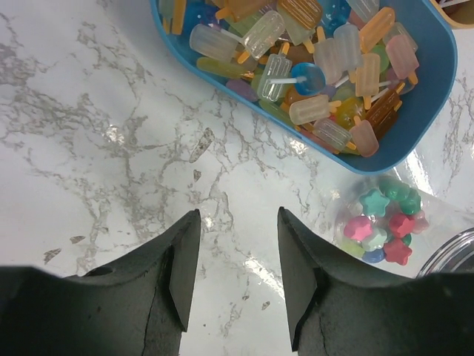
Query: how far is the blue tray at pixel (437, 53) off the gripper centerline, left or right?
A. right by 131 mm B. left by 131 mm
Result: A
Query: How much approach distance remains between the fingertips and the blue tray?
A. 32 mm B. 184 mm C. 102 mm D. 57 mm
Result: C
